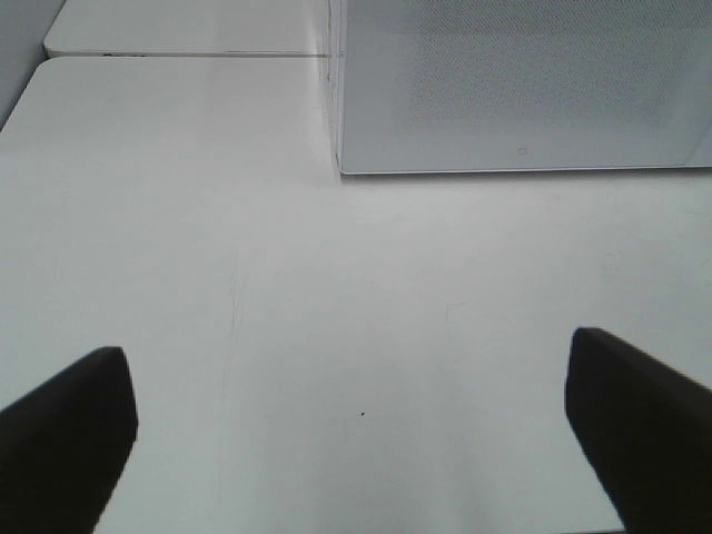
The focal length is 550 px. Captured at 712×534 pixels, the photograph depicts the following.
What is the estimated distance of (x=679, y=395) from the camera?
0.09m

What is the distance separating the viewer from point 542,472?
36.1 centimetres

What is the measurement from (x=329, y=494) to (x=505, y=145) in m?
0.34

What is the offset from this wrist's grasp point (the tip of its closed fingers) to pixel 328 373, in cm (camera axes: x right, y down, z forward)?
(-1.8, 6.4, 28.3)

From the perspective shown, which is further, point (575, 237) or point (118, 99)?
point (118, 99)

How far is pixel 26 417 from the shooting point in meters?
0.09

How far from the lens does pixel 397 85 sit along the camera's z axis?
457 millimetres

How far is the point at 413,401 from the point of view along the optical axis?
0.39m

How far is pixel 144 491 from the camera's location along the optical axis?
345mm

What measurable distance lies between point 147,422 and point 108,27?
1.898 ft

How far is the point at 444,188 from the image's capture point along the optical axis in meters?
0.54

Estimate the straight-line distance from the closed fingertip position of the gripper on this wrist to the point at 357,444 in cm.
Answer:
26.9

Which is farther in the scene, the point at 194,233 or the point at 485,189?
the point at 485,189

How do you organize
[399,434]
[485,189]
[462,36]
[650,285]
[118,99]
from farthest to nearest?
[118,99]
[485,189]
[650,285]
[462,36]
[399,434]

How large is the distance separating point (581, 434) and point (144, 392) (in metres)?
0.34

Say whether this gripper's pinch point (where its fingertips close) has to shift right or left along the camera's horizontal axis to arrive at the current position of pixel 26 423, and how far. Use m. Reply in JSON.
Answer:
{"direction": "left", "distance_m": 0.051}

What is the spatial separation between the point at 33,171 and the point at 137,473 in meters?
0.34

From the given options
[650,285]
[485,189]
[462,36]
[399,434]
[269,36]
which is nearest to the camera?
[399,434]

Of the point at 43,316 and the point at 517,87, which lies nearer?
the point at 43,316

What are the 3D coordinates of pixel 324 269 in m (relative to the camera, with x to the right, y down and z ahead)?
(-0.025, 0.023, 0.470)

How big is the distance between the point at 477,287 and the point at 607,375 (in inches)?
14.19

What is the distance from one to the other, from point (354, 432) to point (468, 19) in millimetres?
313

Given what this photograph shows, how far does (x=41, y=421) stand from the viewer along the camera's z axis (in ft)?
0.29

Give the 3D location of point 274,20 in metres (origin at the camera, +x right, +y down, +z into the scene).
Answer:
(-0.111, -0.309, 0.768)

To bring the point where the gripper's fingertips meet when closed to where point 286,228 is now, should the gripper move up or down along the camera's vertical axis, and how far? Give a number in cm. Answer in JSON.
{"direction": "up", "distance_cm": 4.5}

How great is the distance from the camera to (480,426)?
380 millimetres

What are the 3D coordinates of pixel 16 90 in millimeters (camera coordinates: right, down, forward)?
(-383, -173, 629)
